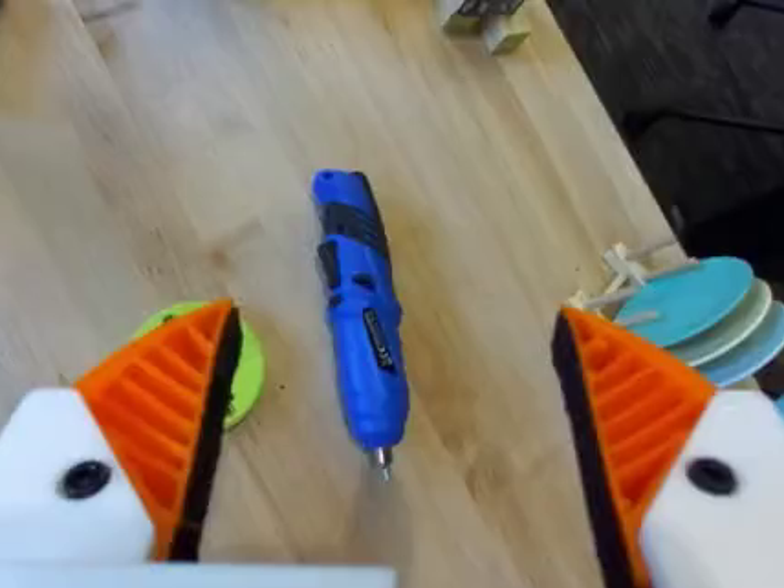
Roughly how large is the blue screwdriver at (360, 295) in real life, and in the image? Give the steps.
Physical size ≈ 20.6 cm
Opposite edges: (341, 171), (385, 451)
Apparent size = √((385 − 341)² + (451 − 171)²) = 283 px
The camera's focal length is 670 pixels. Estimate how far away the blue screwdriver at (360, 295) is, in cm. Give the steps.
Distance = focal length × physical size ÷ apparent size = 670 × 20.6 ÷ 283 = 48.8 cm
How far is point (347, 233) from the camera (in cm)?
48.2
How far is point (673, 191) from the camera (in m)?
1.737
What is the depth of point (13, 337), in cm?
42.4
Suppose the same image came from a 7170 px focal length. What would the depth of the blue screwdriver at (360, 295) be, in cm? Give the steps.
Distance = focal length × physical size ÷ apparent size = 7170 × 20.6 ÷ 283 = 521.9 cm
